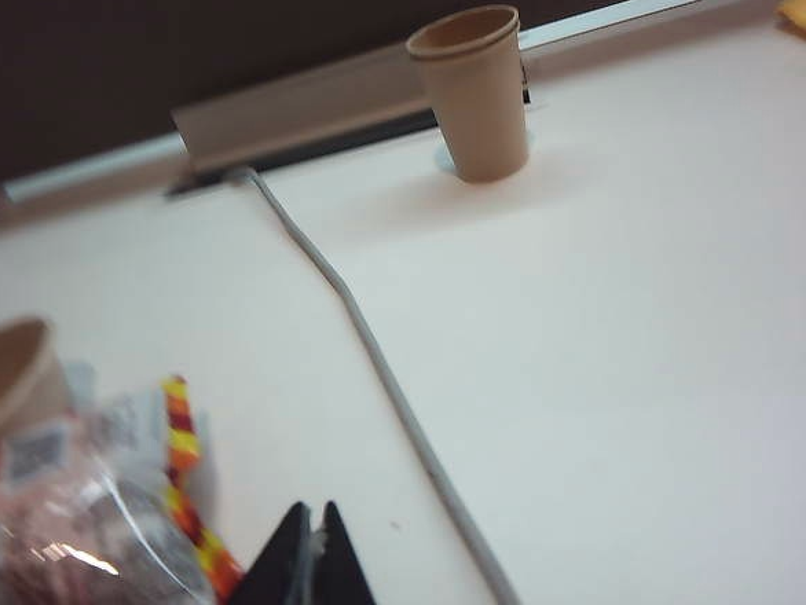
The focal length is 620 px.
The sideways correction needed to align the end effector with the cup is 7cm to the right.
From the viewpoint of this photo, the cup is 40cm away.
